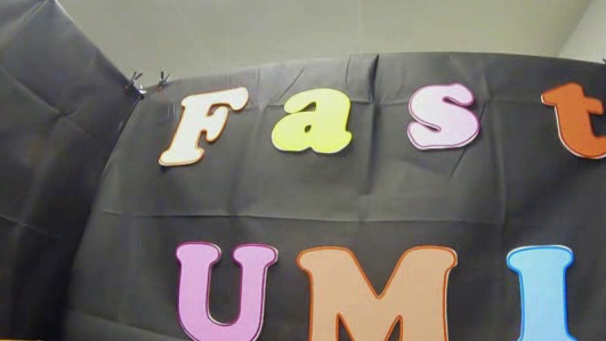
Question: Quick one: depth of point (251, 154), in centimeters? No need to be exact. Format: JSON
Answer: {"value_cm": 110}

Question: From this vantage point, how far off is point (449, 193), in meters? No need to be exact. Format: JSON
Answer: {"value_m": 0.87}

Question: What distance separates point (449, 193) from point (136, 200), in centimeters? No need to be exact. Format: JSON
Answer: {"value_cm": 94}

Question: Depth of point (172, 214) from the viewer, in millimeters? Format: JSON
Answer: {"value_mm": 1066}

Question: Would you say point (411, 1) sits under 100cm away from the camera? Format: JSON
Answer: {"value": false}

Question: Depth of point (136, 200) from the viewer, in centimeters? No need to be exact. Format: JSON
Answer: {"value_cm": 115}

